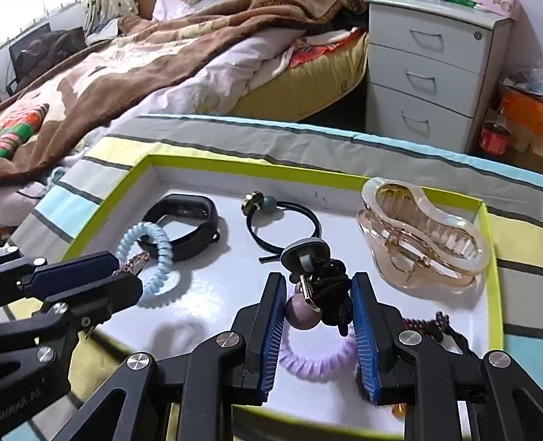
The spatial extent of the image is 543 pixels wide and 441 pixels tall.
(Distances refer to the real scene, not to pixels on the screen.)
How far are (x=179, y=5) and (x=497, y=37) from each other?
1714 mm

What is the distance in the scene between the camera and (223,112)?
64.2 cm

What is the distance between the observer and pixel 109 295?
12.4 cm

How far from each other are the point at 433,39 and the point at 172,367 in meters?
0.901

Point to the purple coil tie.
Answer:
[318, 365]

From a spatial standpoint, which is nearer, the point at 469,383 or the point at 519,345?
the point at 469,383

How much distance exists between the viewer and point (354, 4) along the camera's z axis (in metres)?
0.758

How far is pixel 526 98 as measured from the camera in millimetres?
653

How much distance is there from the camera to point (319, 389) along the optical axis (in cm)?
13.8

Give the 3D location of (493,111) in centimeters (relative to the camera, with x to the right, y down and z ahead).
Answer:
(72.4, -36.2, 73.7)

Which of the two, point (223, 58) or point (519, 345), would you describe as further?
point (223, 58)

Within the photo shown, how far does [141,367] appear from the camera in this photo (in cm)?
7.0

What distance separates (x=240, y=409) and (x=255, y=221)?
0.429 feet

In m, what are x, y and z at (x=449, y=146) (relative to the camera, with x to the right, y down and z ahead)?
(0.558, -0.235, 0.806)

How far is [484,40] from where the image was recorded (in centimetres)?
51.2

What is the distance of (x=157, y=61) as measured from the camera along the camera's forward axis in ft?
2.620

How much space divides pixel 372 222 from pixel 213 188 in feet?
0.445

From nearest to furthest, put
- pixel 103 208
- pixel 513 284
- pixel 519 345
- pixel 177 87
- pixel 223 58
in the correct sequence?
pixel 519 345 → pixel 513 284 → pixel 103 208 → pixel 177 87 → pixel 223 58
